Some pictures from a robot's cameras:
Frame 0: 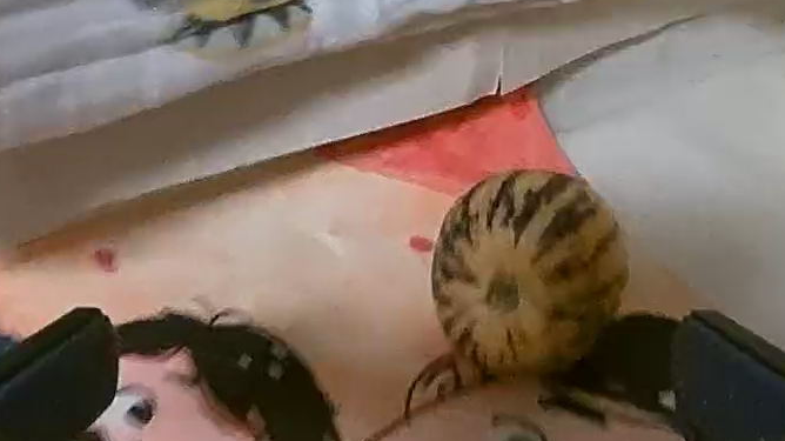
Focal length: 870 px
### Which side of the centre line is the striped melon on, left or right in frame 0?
right

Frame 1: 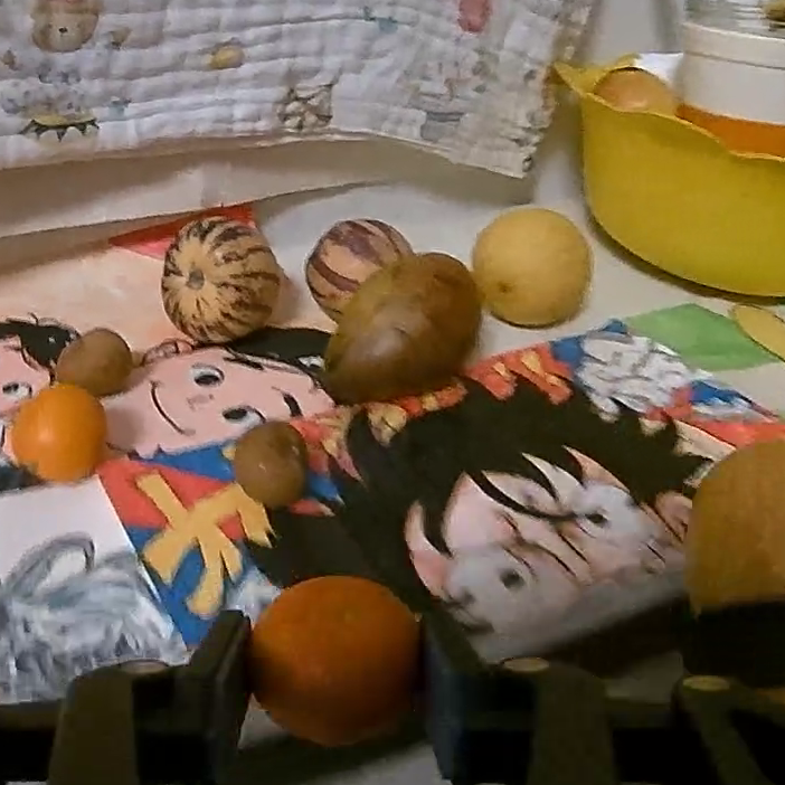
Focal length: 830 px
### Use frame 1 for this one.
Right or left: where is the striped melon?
left

